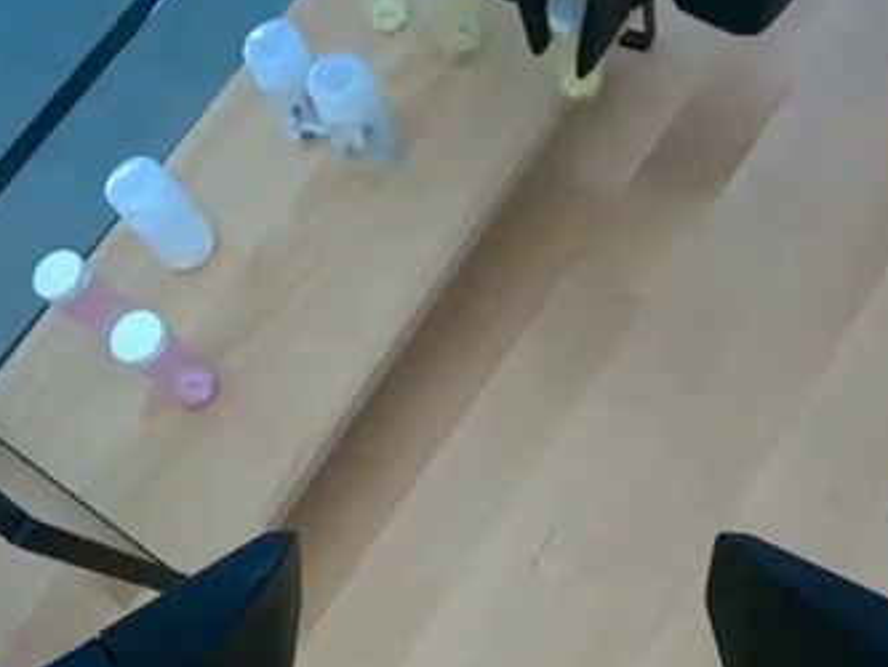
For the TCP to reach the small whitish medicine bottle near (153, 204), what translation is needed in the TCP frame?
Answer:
14.9 centimetres to the left, 1.7 centimetres up and 35.3 centimetres forward.
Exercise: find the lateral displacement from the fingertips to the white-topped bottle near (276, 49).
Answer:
Roughly 8.8 centimetres to the left.
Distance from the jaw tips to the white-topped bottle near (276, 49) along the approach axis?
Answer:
Something like 38.5 centimetres.
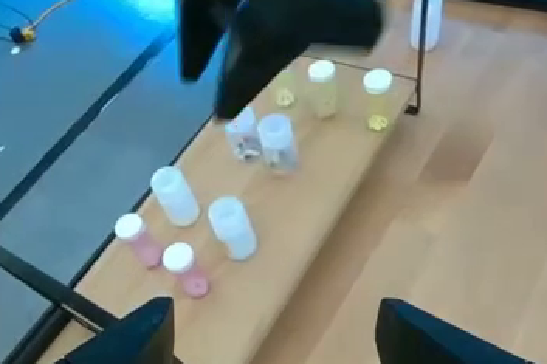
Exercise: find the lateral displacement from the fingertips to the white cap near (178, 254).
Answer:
Roughly 5.4 centimetres to the left.
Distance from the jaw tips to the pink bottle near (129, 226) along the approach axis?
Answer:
Something like 34.0 centimetres.
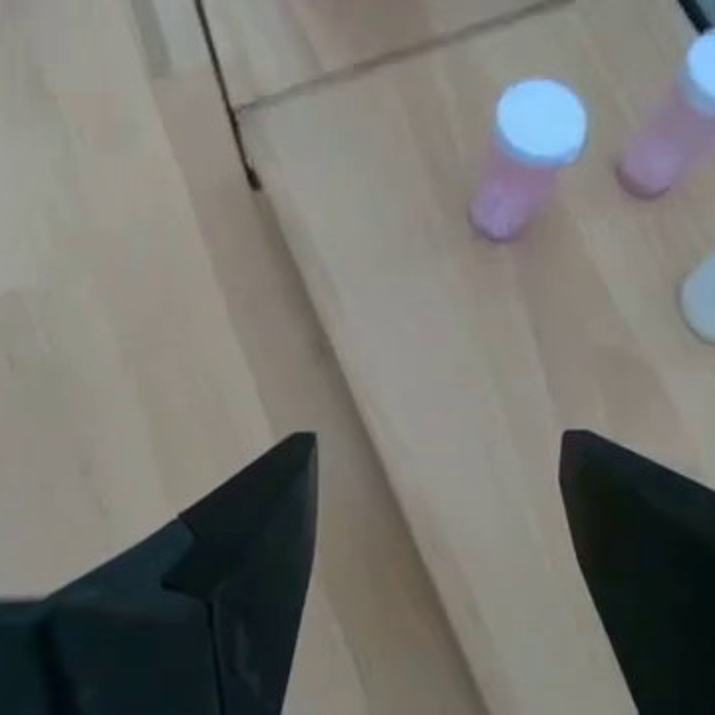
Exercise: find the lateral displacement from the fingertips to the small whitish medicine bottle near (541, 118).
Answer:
Roughly 3.7 centimetres to the right.
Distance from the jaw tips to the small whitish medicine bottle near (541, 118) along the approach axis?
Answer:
Something like 10.4 centimetres.
